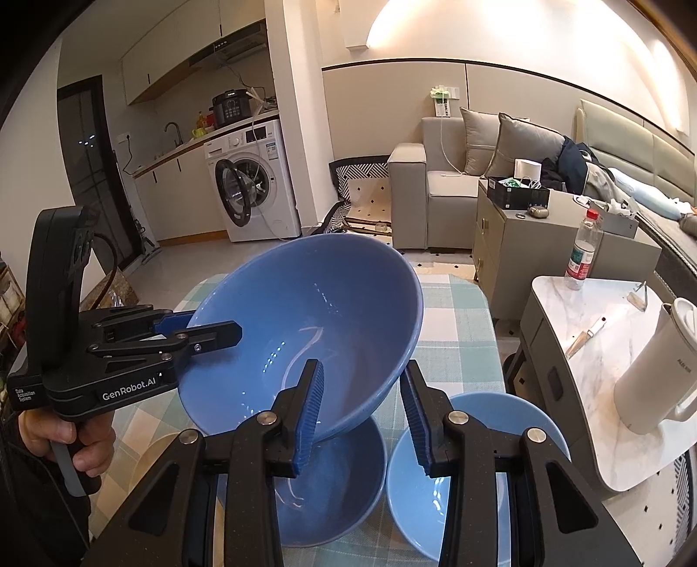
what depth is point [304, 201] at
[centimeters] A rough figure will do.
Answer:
161 cm
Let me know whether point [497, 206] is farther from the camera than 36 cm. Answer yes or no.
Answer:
yes
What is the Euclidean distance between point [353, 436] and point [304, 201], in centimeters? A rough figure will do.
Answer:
162 cm
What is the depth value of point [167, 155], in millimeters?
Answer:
1512 mm
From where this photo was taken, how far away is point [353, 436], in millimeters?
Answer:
245 mm
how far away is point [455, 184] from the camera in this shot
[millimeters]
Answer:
1296 mm
